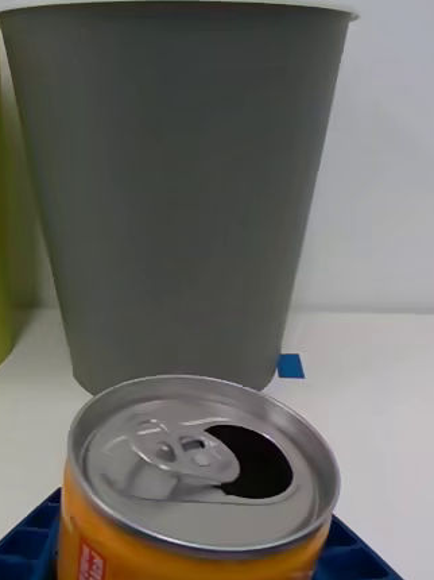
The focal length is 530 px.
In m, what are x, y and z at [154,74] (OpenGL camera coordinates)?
(-0.029, 0.097, -0.249)

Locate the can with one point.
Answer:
(192,546)

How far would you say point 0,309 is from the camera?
1.256 ft

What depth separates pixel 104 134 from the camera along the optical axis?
0.865ft

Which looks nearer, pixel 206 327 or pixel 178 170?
pixel 178 170

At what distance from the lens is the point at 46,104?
0.888ft

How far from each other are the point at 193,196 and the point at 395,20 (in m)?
0.26

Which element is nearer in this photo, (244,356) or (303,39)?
(303,39)

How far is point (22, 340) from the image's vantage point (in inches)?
16.89

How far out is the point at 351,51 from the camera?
43.4 cm

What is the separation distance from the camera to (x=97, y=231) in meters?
0.29

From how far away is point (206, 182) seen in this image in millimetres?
278

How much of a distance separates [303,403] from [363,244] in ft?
0.62

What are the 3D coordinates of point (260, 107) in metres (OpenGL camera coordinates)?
(0.021, 0.088, -0.269)

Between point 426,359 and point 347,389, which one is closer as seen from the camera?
point 347,389

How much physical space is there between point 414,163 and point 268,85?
246mm

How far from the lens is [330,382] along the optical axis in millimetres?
388

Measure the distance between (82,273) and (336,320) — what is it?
0.26 m
